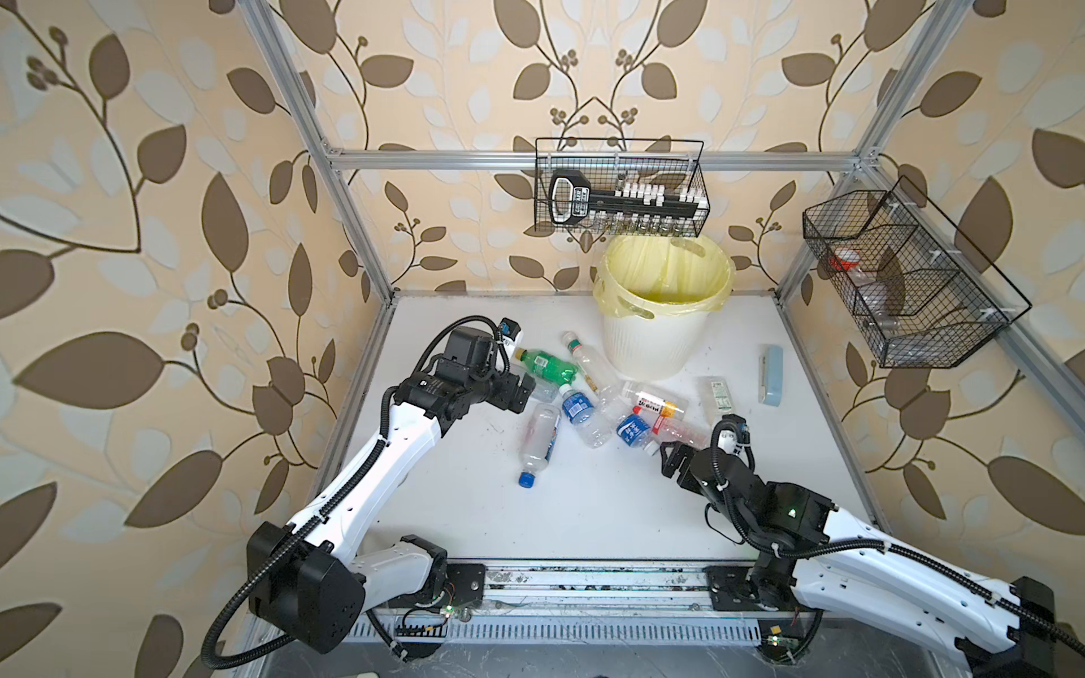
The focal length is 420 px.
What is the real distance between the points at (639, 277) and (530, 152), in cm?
39.7
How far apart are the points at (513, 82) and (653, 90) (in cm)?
28.0
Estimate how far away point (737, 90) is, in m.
0.834
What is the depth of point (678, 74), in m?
0.811
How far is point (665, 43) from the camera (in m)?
0.775
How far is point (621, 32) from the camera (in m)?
0.760
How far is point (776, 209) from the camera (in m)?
1.042
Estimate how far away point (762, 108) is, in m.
0.859
